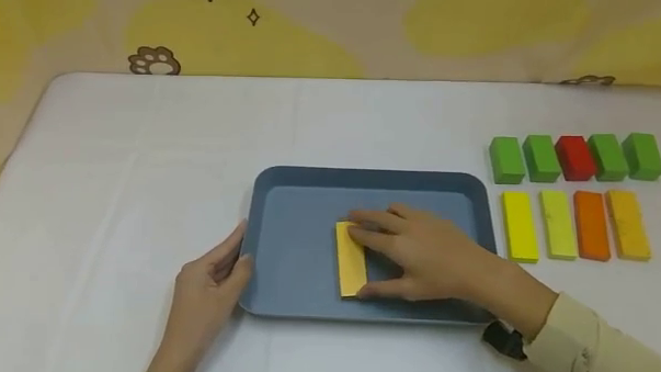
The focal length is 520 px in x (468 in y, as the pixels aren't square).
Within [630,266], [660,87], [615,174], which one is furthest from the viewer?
[660,87]

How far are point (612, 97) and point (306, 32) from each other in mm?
458

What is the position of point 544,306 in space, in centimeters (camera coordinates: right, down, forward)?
(18.4, 11.3, 47.0)

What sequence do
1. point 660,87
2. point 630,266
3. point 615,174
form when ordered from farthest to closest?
point 660,87 → point 615,174 → point 630,266

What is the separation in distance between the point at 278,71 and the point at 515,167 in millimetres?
359

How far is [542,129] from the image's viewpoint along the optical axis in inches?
27.65

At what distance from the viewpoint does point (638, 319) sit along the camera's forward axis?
0.550 metres

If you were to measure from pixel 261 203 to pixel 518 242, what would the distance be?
11.92 inches

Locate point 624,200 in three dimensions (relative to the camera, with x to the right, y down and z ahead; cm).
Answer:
(35.5, 1.9, 63.6)

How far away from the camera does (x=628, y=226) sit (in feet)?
2.032

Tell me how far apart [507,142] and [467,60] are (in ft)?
0.468

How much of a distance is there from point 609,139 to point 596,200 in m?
0.099

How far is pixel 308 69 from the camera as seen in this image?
2.446 ft

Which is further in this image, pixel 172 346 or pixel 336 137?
pixel 336 137

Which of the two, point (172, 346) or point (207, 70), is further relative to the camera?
point (207, 70)

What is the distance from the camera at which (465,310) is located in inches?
22.45

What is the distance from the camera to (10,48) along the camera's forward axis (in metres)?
0.600

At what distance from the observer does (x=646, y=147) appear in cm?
65.4

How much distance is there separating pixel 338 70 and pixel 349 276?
1.105ft

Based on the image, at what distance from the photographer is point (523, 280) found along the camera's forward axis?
0.488 meters

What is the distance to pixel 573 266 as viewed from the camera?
0.598 metres

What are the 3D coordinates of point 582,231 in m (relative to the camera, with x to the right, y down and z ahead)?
(0.297, 0.058, 0.625)
